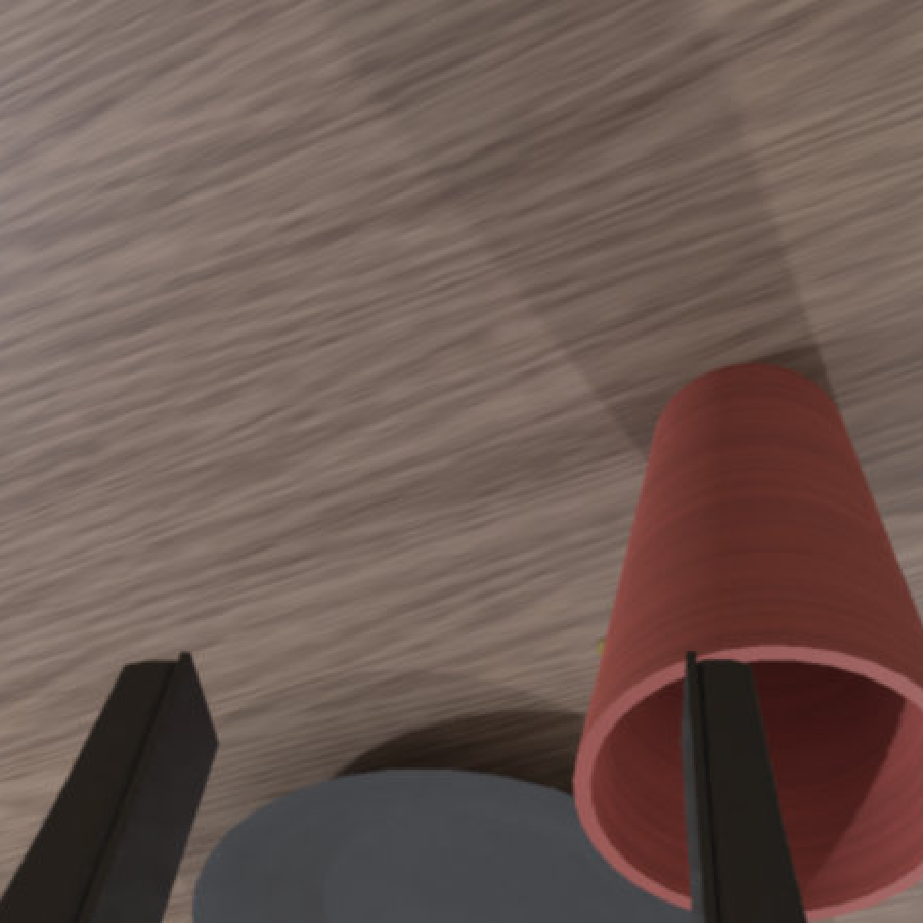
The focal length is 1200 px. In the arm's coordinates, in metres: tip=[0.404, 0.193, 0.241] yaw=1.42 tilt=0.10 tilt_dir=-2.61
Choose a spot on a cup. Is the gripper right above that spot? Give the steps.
Cup: pixel (774, 584)
Going straight down, the gripper lands at: (594, 98)
Gap right in the picture ≈ 0.038 m
Gap up in the picture ≈ -0.054 m
Picture right, in the arm's axes = (cos(yaw), sin(yaw)) = (cos(1.42), sin(1.42)) = (0.150, 0.989)
Picture up, in the arm's axes = (-sin(yaw), cos(yaw)) = (-0.989, 0.150)
Move = gap right · picture right + gap up · picture up = 0.038 · (0.150, 0.989) + (-0.054) · (-0.989, 0.150) = (0.059, 0.029) m
Goal = tip + move = (0.404, 0.193) + (0.059, 0.029) = (0.463, 0.222) m
Length of the move = √(0.059² + 0.029²) = 0.066 m
Lined up (within 0.02 m)? 0.066 ≥ 0.02, so no
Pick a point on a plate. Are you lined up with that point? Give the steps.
Plate: pixel (426, 878)
Going straight down, the gripper lands at: (594, 98)
Gap right in the picture ≈ -0.058 m
Gap up in the picture ≈ -0.260 m
Picture right, in the arm's axes = (cos(yaw), sin(yaw)) = (cos(1.42), sin(1.42)) = (0.150, 0.989)
Picture up, in the arm's axes = (-sin(yaw), cos(yaw)) = (-0.989, 0.150)
Move = gap right · picture right + gap up · picture up = -0.058 · (0.150, 0.989) + (-0.260) · (-0.989, 0.150) = (0.248, -0.096) m
Goal = tip + move = (0.404, 0.193) + (0.248, -0.096) = (0.652, 0.097) m
Length of the move = √(0.248² + (-0.096)²) = 0.266 m
Lined up (within 0.02 m)? 0.266 ≥ 0.02, so no
